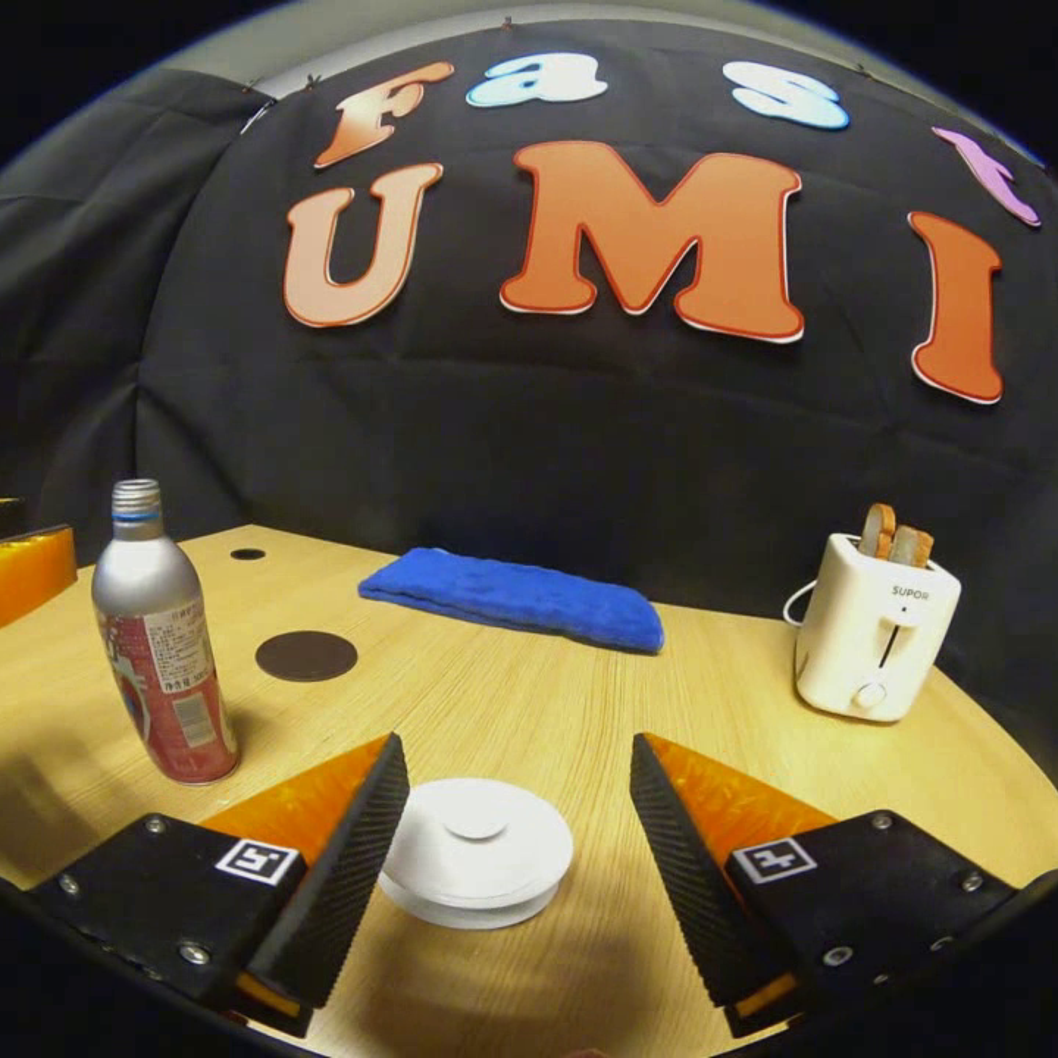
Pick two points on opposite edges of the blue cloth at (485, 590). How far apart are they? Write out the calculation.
Physical span ≈ 37.8 cm
Edge pixels: (378, 570), (660, 623)
Apparent span = sqrt((660 - 378)^2 + (623 - 570)^2) = 287 px
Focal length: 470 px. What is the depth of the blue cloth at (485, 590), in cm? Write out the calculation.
Distance from the camera = focal length * physical span / apparent span = 470 * 37.8 / 287 = 61.9 cm
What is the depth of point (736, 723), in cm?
36.1
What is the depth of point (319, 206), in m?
0.567
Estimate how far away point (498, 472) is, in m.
0.653
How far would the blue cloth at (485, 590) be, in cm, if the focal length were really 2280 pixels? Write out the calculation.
Distance from the camera = focal length * physical span / apparent span = 2280 * 37.8 / 287 = 300.3 cm
